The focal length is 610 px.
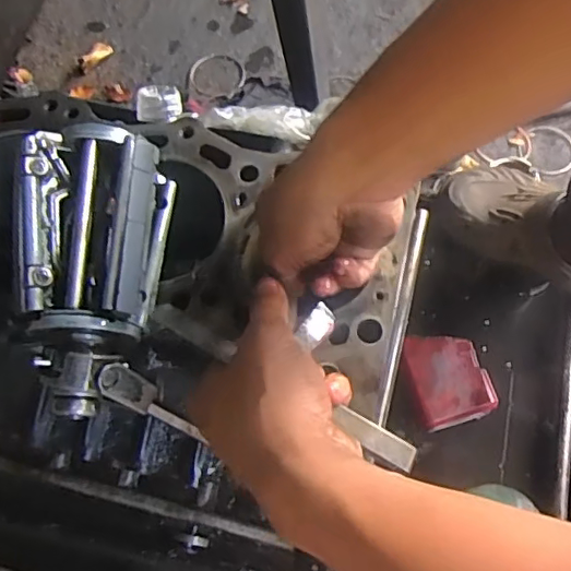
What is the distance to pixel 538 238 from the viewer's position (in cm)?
72.9

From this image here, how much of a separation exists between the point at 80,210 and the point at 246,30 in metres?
0.898

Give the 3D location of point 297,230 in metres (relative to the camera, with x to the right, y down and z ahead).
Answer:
(0.007, -0.031, 0.345)

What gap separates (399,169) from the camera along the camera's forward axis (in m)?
0.314

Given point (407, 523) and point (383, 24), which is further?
point (383, 24)

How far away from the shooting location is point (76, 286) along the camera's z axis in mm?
343

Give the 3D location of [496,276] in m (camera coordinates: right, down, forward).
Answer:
(0.322, -0.013, 0.924)

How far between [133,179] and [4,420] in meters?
0.366

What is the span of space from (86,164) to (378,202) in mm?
171

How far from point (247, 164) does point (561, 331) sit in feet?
2.540

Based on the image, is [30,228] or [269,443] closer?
[269,443]

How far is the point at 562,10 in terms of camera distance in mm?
223

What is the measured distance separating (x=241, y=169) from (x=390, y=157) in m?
0.151

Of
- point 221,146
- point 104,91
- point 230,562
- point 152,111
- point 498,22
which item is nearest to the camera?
point 498,22

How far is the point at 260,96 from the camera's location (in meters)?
1.080

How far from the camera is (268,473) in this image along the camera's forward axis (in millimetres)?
254

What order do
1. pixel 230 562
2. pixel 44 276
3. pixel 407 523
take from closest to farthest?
pixel 407 523, pixel 44 276, pixel 230 562

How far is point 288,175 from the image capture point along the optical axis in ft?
1.123

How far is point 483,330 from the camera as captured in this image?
0.929 meters

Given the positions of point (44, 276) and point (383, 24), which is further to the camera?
point (383, 24)

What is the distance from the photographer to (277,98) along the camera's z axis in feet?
3.566

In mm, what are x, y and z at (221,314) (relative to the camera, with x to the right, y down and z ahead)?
(-41, 19, 392)

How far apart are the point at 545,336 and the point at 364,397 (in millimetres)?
758
